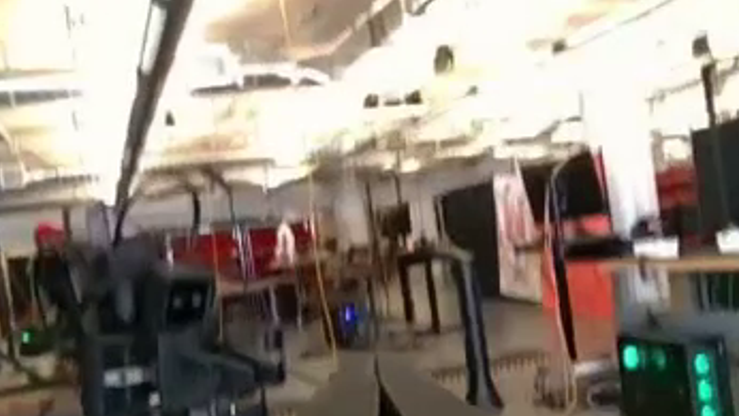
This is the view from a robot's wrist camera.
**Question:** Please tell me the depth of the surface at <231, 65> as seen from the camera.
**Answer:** 5108 mm or so.

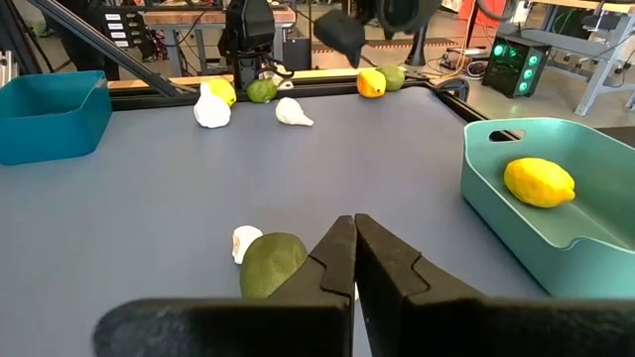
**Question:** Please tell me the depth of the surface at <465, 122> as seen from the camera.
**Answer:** 543 mm or so.

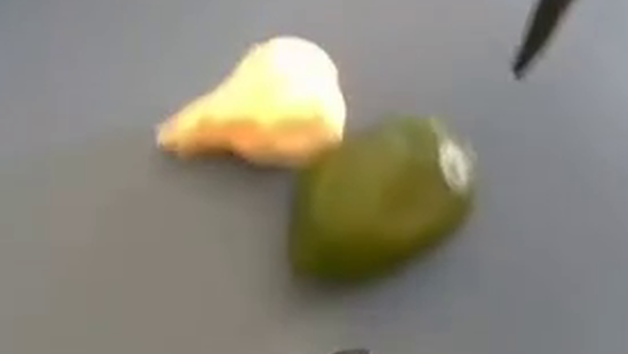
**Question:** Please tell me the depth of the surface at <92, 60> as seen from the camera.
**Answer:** 291 mm or so.

